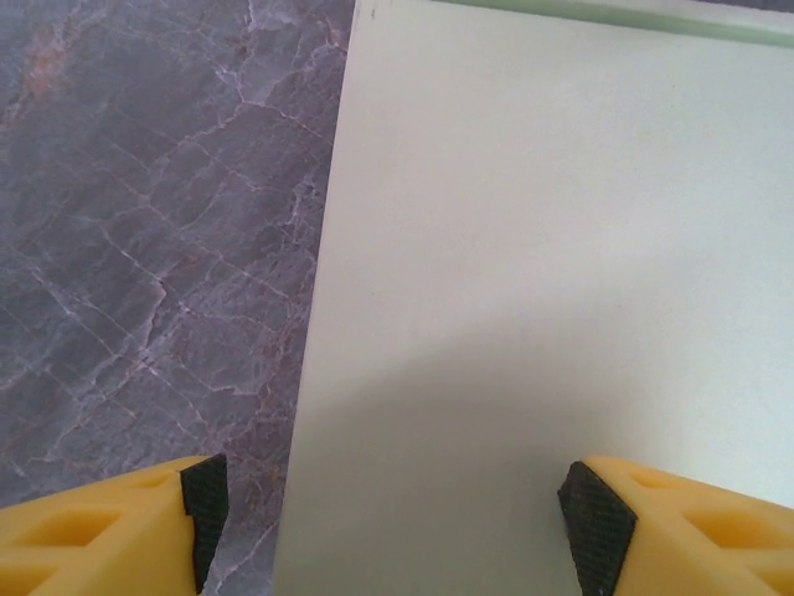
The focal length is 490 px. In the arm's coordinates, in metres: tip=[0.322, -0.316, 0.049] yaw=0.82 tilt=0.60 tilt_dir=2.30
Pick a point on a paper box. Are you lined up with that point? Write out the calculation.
Paper box: at (546, 273)
Spot straight below the gripper: (397, 479)
Error right in the image ≈ 0.030 m
Error up in the image ≈ 0.040 m
Image right, in the arm's axes = (cos(yaw), sin(yaw)) = (cos(0.82), sin(0.82)) = (0.682, 0.731)
Image up, in the arm's axes = (-sin(yaw), cos(yaw)) = (-0.731, 0.682)
Move = error right × image right + error up × image up = 0.030 × (0.682, 0.731) + 0.040 × (-0.731, 0.682) = (-0.009, 0.049) m
New position = tip + move = (0.322, -0.316) + (-0.009, 0.049) = (0.313, -0.267) m
Length of the move = √((-0.009)² + 0.049²) = 0.050 m
Lined up (within 0.02 m)? 0.050 ≥ 0.02, so no
